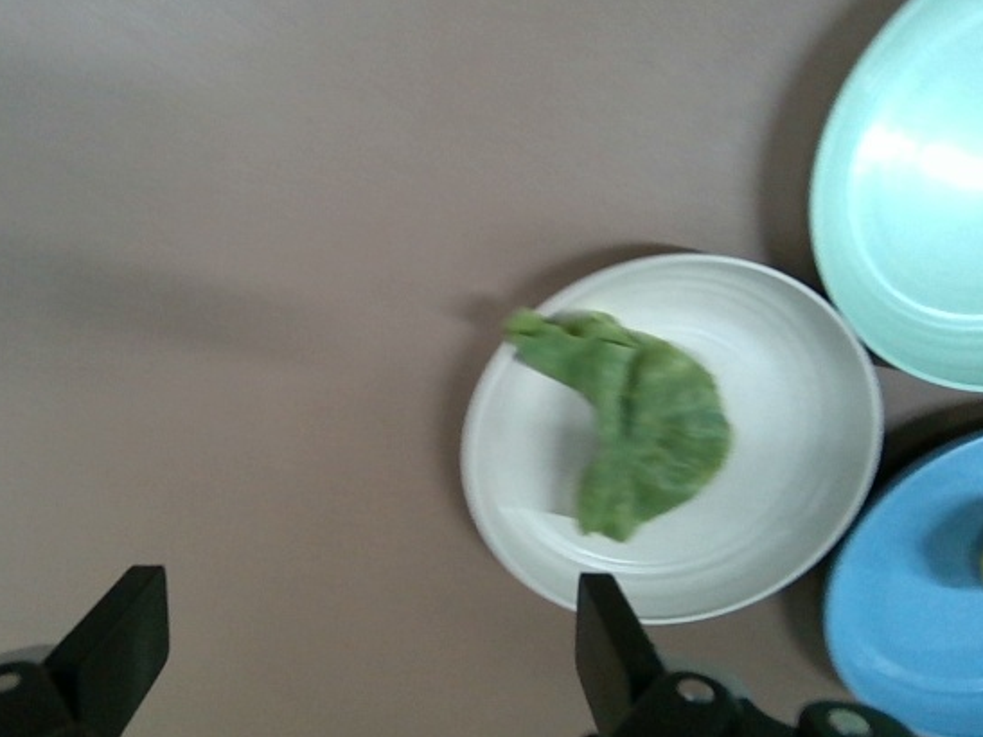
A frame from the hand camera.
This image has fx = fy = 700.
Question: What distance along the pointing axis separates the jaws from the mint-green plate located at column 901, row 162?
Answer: roughly 15.1 cm

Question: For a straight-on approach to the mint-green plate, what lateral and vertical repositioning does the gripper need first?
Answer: 22.2 cm right, 12.8 cm up

